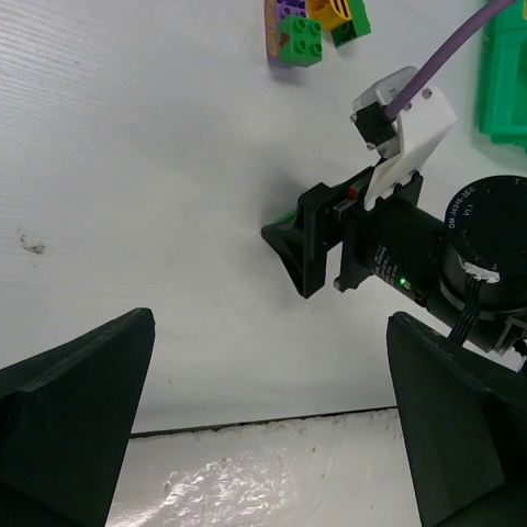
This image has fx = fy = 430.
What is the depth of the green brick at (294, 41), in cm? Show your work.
Real span ~ 3.5 cm
Edge pixels: (279, 41), (321, 41)
Span in the image = 321 - 279 = 42 px
Distance = focal length * real span / span in the image = 430 * 3.5 / 42 = 35.8 cm
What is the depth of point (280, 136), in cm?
38.3
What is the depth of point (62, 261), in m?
0.297
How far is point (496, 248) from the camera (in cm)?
19.6
